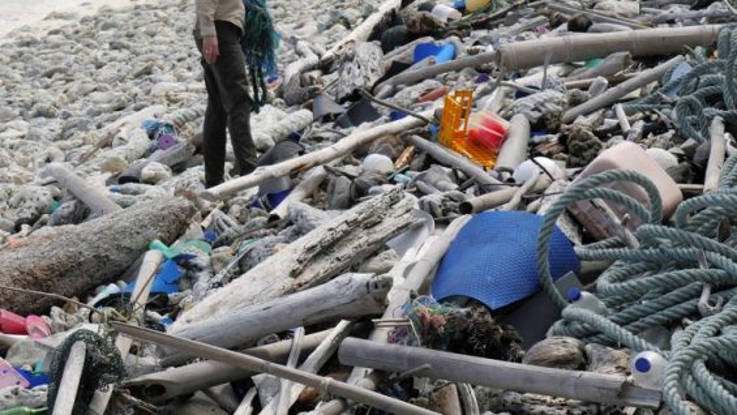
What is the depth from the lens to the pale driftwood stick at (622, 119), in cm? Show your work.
Opposite edges: (616, 103), (628, 134)
True size across the view: about 18.7 cm
Size in the image = sqrt((628 - 616)^2 + (134 - 103)^2) = 33 px
Focal length: about 1070 px
Distance = focal length * true size / size in the image = 1070 * 18.7 / 33 = 606.3 cm
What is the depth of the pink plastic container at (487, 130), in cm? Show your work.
Opposite edges: (468, 121), (507, 136)
True size across the view: about 24.2 cm
Size in the image = sqrt((507 - 468)^2 + (136 - 121)^2) = 42 px
Distance = focal length * true size / size in the image = 1070 * 24.2 / 42 = 616.5 cm
